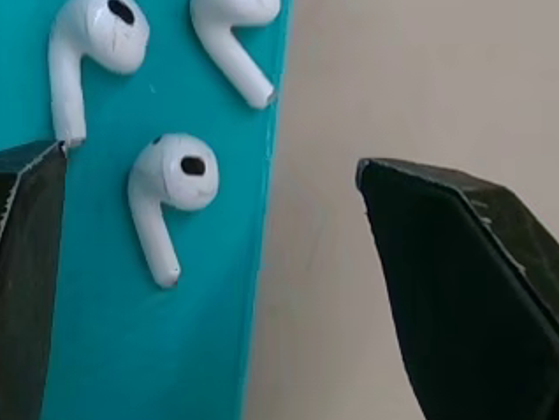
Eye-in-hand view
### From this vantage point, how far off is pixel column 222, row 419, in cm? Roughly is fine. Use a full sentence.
From where the picture was taken, pixel column 222, row 419 is about 15 centimetres away.

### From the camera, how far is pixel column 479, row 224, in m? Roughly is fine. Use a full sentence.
The camera is separated from pixel column 479, row 224 by 0.08 metres.

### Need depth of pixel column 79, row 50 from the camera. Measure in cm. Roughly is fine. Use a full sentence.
The distance from the camera to pixel column 79, row 50 is 13 centimetres.

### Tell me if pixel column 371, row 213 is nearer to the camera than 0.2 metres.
yes

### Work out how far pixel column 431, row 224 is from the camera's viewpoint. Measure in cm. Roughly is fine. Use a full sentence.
Along the camera's viewing axis, pixel column 431, row 224 is 9 centimetres out.

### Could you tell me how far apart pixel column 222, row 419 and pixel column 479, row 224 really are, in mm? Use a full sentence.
Measured point to point, pixel column 222, row 419 and pixel column 479, row 224 are 92 millimetres apart.

